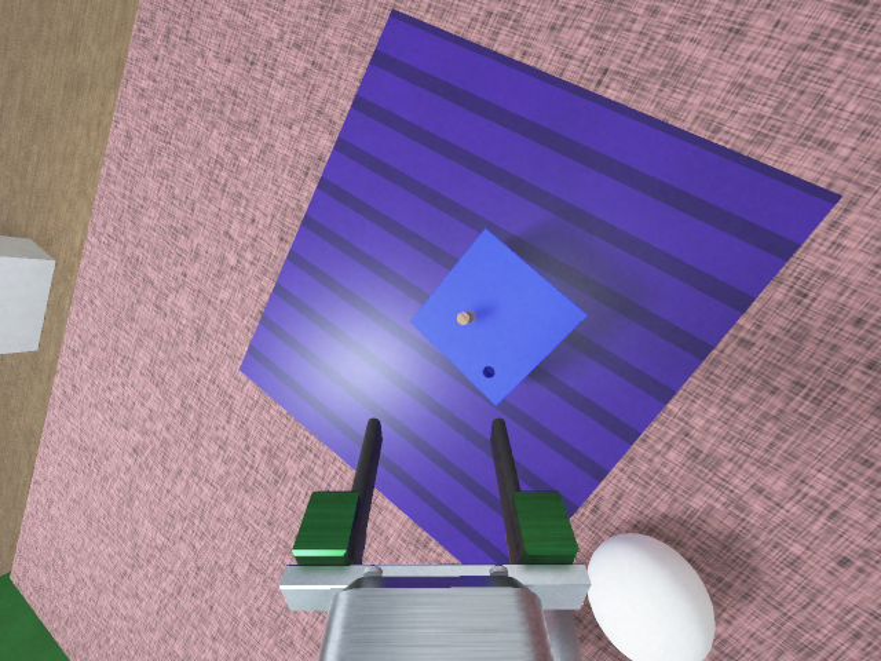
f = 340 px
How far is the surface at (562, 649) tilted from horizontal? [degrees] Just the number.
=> 84
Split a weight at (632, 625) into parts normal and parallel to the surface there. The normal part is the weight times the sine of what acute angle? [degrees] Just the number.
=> 67
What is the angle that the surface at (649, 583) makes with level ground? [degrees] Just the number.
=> 50
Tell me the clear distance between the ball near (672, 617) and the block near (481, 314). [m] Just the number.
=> 0.127
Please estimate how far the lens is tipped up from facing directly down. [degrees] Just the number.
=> 20
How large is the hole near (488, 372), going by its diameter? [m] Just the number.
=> 0.008
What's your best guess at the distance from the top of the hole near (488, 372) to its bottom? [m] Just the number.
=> 0.014
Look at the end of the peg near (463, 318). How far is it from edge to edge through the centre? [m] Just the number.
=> 0.008
